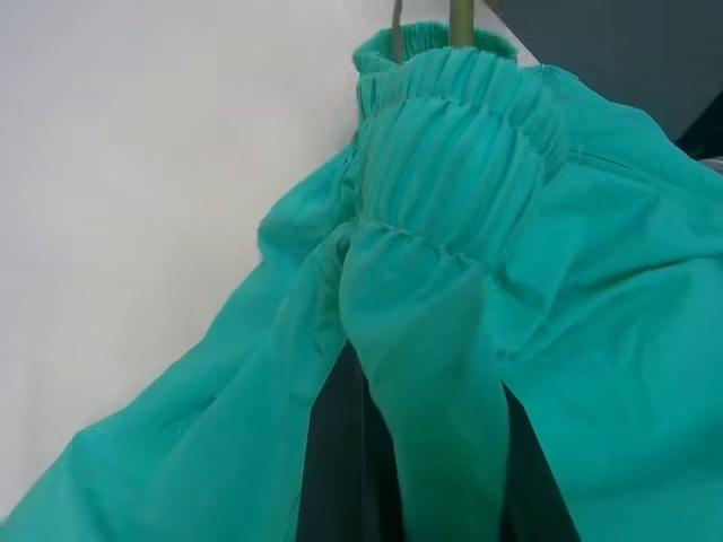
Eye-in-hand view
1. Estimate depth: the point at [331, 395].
6.9 centimetres
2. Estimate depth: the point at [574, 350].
10.3 centimetres
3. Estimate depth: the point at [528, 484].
6.1 centimetres
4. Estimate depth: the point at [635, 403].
10.0 centimetres
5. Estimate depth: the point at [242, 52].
30.6 centimetres
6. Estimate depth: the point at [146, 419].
14.7 centimetres
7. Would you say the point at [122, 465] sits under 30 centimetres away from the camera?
Yes
